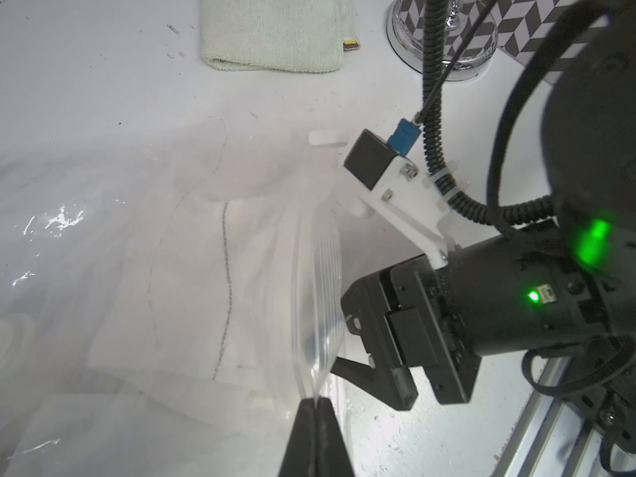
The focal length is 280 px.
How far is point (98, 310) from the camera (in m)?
0.23
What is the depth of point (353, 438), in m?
0.23
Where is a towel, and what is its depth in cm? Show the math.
Location: (284, 26)
Opposite edges: (202, 27), (353, 27)
Size in the image = 353 − 202 = 151 px
Physical size ≈ 19.3 cm
Distance = focal length × physical size ÷ size in the image = 280 × 19.3 ÷ 151 = 35.8 cm
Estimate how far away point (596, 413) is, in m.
0.24
